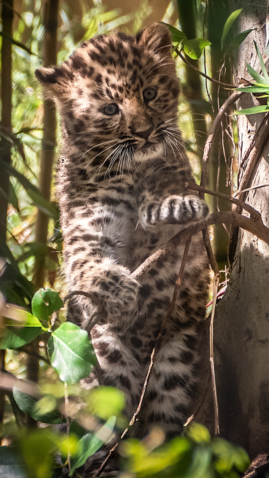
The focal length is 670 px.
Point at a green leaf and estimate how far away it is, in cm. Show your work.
Location: (71, 353)
Endpoints: (64, 322), (78, 381)
Size in the image = √((78 − 64)² + (381 − 322)²) = 61 px
Real size ≈ 5.9 cm
Distance = focal length × real size / size in the image = 670 × 5.9 / 61 = 64.8 cm
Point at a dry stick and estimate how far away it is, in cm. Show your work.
Location: (212, 355)
Endpoints: (215, 274), (216, 434)
Size in the image = √((216 − 215)² + (434 − 274)²) = 160 px
Real size ≈ 17.4 cm
Distance = focal length × real size / size in the image = 670 × 17.4 / 160 = 72.9 cm
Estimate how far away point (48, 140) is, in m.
1.075
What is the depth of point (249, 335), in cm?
81.5
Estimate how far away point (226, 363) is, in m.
0.836
